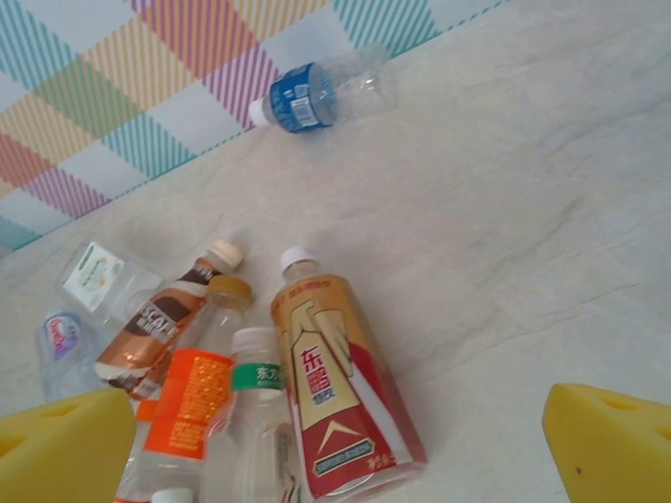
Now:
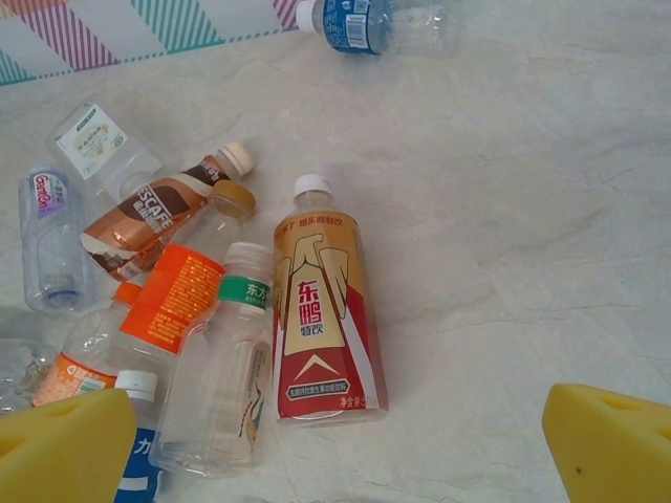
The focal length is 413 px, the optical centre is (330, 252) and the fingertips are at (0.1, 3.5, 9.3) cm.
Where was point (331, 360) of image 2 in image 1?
[349, 422]
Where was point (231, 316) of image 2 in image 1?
[250, 407]
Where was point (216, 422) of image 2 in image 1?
out of view
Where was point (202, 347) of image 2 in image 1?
[229, 446]
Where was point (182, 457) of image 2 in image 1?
out of view
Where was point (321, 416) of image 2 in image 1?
[353, 485]
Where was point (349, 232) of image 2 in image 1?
[340, 290]
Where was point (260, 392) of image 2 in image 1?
[294, 477]
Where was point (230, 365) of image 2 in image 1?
[259, 458]
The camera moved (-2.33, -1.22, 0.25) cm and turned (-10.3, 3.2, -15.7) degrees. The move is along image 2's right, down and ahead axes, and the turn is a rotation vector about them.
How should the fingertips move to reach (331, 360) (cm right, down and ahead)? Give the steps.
Same point in image 1: (349, 422)
Lens distortion: small
Corrected for the turn = (349, 422) rotated by (10.3, -3.2, 15.7) degrees = (291, 337)
Shift in x = 291 - 331 = -40 px
Pixels from centre = 291 - 330 = -39 px
Depth = (focal length * move right - pixels from centre * move ahead) / shift = (413 * (-2.33) - (-39) * 0.25) / (-40) = (-962.29 - (-9.75)) / (-40) = -952.54 / (-40) = 23.8 cm
Right of the camera = (x - centre x) * depth / focal length = (331 - 330) * 23.8 / 413 = 0.1 cm
Down from the camera = (y - centre y) * depth / focal length = (360 - 252) * 23.8 / 413 = 6.2 cm
From the fingertips = (right, down, depth) - fingertips = (0.1, 6.2, 23.8) - (0.1, 3.5, 9.3) = (0.0, 2.7, 14.5) cm
Between the fingers? no
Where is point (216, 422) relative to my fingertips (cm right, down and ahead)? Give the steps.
Same point in image 1: out of view, so can't triangulate
Estimated depth: about 27.0 cm
Right of the camera = (x - centre x) * depth / focal length = (216 - 330) * 27.0 / 413 = -7.5 cm
Down from the camera = (y - centre y) * depth / focal length = (422 - 252) * 27.0 / 413 = 11.1 cm
From the fingertips = (right, down, depth) - fingertips = (-7.5, 11.1, 27.0) - (0.1, 3.5, 9.3) = (-7.6, 7.6, 17.7) cm
Between the fingers? no
